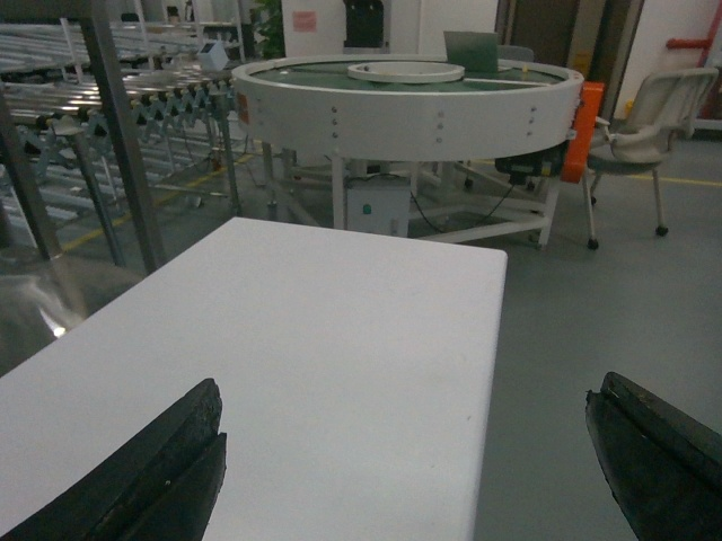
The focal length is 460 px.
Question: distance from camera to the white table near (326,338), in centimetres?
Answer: Looks like 53.3cm.

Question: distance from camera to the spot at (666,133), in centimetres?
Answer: Looks like 226.9cm.

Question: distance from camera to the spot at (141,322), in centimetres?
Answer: Looks like 56.1cm.

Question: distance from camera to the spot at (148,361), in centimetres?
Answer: Looks like 49.8cm.

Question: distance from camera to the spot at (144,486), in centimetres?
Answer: Looks like 7.2cm.

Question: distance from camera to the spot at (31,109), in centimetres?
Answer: Looks like 160.7cm.

